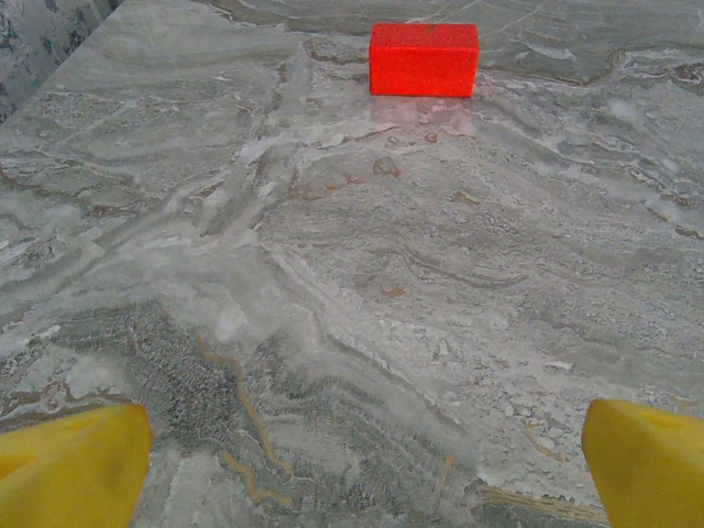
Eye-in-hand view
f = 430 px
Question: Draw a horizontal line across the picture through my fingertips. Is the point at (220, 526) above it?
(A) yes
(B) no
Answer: (B)

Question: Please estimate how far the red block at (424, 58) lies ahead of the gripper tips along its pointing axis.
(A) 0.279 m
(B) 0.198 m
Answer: (B)

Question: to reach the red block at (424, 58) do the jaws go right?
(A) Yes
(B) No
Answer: (A)

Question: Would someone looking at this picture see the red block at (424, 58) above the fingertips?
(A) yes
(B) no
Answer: (A)

